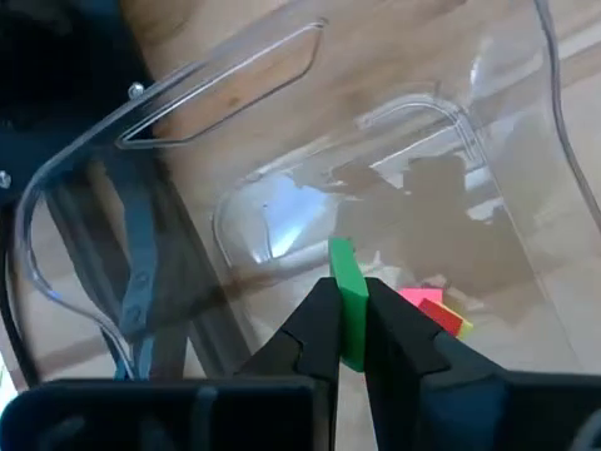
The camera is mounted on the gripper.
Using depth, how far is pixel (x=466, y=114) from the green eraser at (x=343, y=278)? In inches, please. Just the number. 5
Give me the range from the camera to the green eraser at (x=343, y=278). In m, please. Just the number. 0.10
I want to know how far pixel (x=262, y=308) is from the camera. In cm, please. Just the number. 24
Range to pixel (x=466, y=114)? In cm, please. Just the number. 19
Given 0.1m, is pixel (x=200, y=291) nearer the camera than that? Nope.
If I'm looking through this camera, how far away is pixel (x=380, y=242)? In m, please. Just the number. 0.21
